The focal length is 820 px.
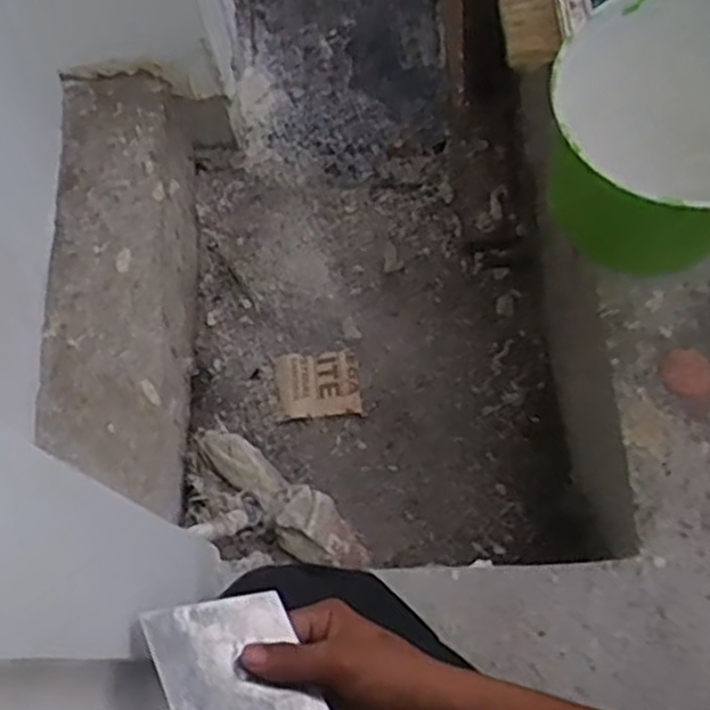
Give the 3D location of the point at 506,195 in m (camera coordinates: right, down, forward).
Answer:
(0.200, -0.214, 1.137)

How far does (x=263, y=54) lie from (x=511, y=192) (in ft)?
1.395

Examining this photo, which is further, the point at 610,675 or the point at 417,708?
the point at 610,675

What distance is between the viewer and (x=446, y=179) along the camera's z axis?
1.189 m

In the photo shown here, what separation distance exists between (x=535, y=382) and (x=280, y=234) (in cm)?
39.6

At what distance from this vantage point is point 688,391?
31.64 inches

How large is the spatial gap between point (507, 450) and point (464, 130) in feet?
1.513

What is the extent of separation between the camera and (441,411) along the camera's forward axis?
1.057 m

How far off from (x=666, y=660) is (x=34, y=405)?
636 millimetres

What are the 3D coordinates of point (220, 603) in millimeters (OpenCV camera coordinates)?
(-85, 156, 509)

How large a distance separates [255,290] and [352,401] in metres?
0.211

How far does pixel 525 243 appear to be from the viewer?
1104 mm

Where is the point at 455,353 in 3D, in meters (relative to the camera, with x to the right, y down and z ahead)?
(0.129, -0.002, 1.102)

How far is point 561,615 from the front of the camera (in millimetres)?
727

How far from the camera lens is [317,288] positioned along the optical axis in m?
1.125

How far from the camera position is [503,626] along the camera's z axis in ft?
2.390

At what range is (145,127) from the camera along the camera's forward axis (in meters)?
0.988

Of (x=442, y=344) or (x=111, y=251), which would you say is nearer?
(x=111, y=251)

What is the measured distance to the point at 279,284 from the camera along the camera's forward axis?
1.131 meters

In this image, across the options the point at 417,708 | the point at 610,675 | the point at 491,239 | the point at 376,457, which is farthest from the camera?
the point at 491,239

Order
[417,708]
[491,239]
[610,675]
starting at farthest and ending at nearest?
[491,239] → [610,675] → [417,708]

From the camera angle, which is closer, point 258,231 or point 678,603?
point 678,603

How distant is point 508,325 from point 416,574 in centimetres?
45.2
